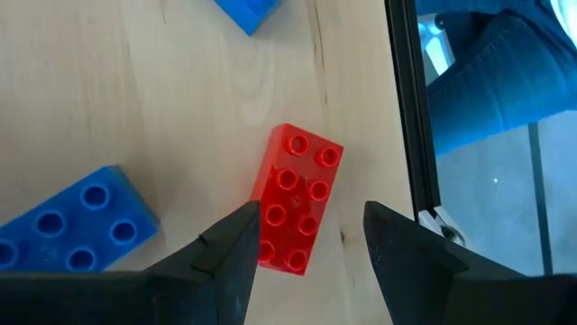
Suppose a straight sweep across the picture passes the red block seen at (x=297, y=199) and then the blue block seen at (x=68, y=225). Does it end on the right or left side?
left
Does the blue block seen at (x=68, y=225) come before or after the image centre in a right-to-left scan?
after
